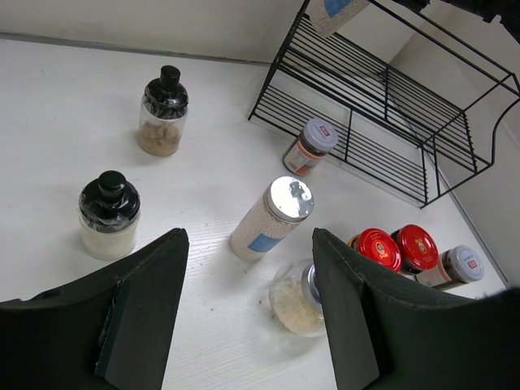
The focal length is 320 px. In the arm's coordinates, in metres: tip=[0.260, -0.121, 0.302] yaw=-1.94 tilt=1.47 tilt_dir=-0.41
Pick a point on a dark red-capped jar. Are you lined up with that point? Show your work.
Dark red-capped jar: pixel (419, 252)
Spot straight below the gripper: (165, 336)
Error right in the picture ≈ 0.304 m
Error up in the picture ≈ 0.104 m
Picture right, in the arm's axes = (cos(yaw), sin(yaw)) = (cos(-1.94), sin(-1.94)) = (-0.361, -0.933)
Picture up, in the arm's axes = (-sin(yaw), cos(yaw)) = (0.933, -0.361)
Move = error right * picture right + error up * picture up = 0.304 * (-0.361, -0.933) + 0.104 * (0.933, -0.361) = (-0.013, -0.321) m
Goal = tip + move = (0.260, -0.121) + (-0.013, -0.321) = (0.247, -0.442) m
Length of the move = sqrt((-0.013)^2 + (-0.321)^2) = 0.321 m
Lined up (within 0.02 m)? 0.321 >= 0.02, so no
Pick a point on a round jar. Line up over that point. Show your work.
Round jar: pixel (286, 203)
Spot straight below the gripper: (165, 336)
Error right in the picture ≈ 0.095 m
Error up in the picture ≈ 0.124 m
Picture right, in the arm's axes = (cos(yaw), sin(yaw)) = (cos(-1.94), sin(-1.94)) = (-0.361, -0.933)
Picture up, in the arm's axes = (-sin(yaw), cos(yaw)) = (0.933, -0.361)
Move = error right * picture right + error up * picture up = 0.095 * (-0.361, -0.933) + 0.124 * (0.933, -0.361) = (0.081, -0.133) m
Goal = tip + move = (0.260, -0.121) + (0.081, -0.133) = (0.341, -0.254) m
Length of the move = sqrt(0.081^2 + (-0.133)^2) = 0.156 m
Lined up to begin with (within 0.02 m)? 0.156 >= 0.02, so no
